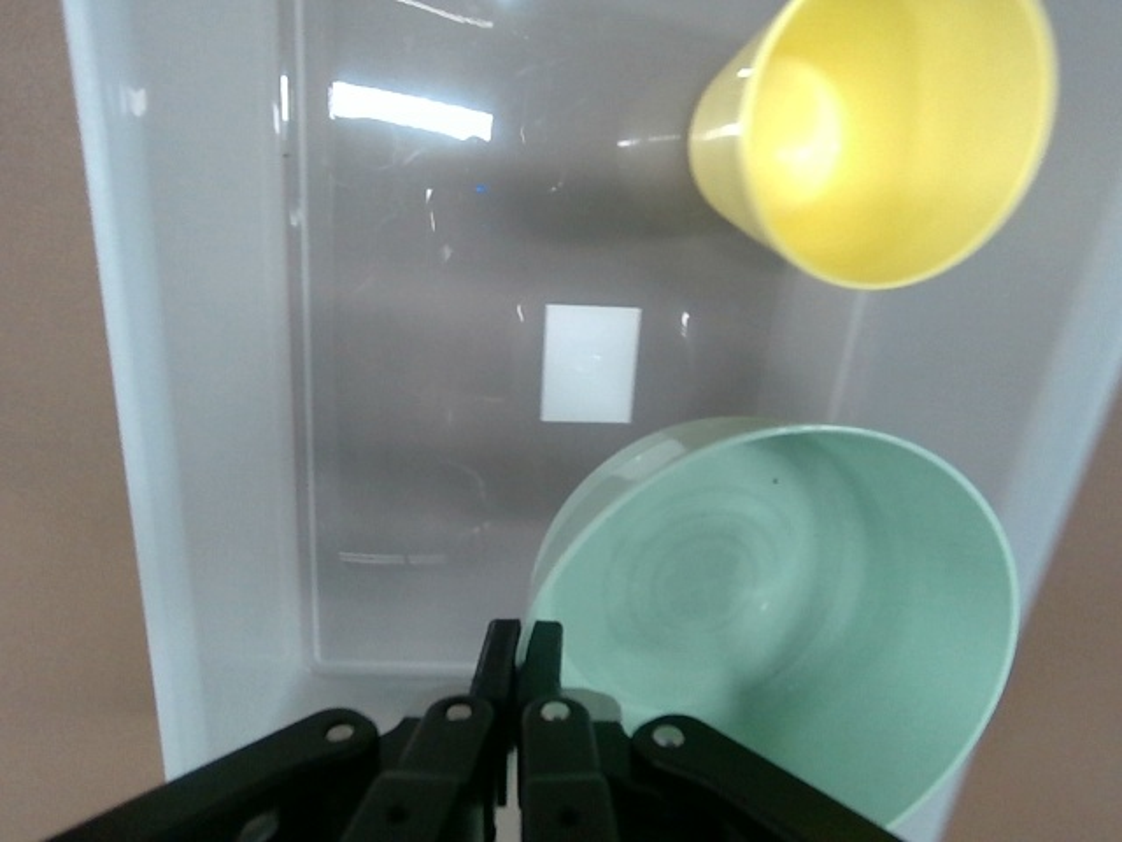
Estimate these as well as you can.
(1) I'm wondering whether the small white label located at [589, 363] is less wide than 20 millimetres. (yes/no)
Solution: no
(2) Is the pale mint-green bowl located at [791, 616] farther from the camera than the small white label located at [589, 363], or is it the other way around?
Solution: the small white label
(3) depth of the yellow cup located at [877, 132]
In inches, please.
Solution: ~8.7 inches
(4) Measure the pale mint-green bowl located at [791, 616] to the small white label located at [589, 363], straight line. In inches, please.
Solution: ~4.6 inches
